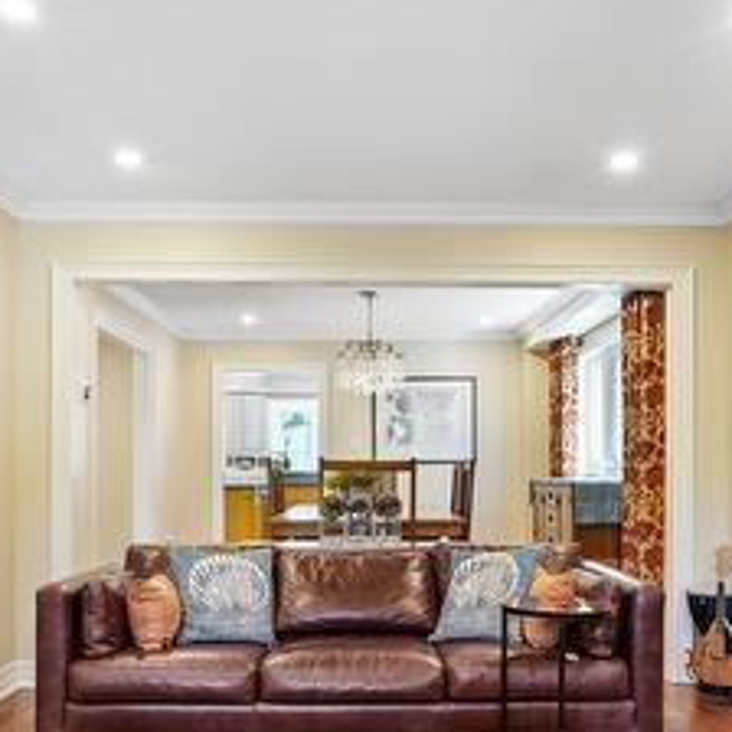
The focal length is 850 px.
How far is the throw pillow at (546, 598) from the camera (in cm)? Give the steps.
Opposite edges: (569, 571), (538, 651)
Physical size ≈ 34.8 cm
Size in the image = √((569 - 538)² + (651 - 571)²) = 86 px
Distance from the camera = focal length · physical size / size in the image = 850 · 34.8 / 86 = 344.0 cm
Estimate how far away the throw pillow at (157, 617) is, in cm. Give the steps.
Opposite edges: (154, 573), (154, 652)
Physical size ≈ 32.6 cm
Size in the image = 652 - 573 = 79 px
Distance from the camera = focal length · physical size / size in the image = 850 · 32.6 / 79 = 350.8 cm
